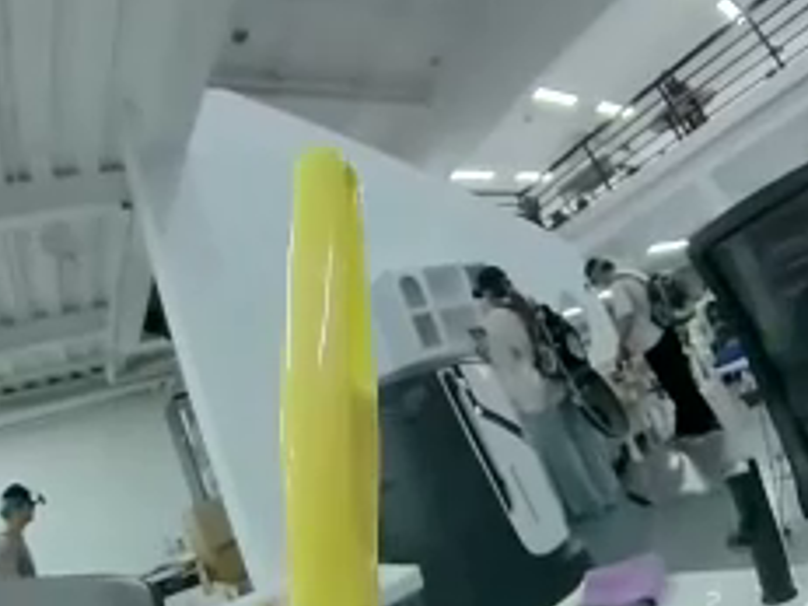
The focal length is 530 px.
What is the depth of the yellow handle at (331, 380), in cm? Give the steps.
True size ≈ 1.6 cm
Endpoints: (285, 380), (376, 380)
Size in pixels = 376 - 285 = 91 px
Distance = focal length · true size / size in pixels = 530 · 1.6 / 91 = 9.3 cm
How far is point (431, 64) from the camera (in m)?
6.099
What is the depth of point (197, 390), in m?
2.006
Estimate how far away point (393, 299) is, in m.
3.369
